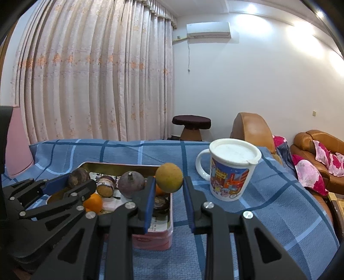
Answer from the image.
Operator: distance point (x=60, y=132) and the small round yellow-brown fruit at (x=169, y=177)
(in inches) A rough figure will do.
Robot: 47
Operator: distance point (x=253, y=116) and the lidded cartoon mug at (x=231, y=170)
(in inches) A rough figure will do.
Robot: 49
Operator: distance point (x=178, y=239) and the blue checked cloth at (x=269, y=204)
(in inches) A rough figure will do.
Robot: 7
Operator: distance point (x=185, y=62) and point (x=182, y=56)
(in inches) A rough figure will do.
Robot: 6
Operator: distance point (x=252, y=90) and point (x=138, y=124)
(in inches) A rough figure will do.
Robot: 77
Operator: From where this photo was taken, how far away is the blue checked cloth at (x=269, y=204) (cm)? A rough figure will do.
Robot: 17
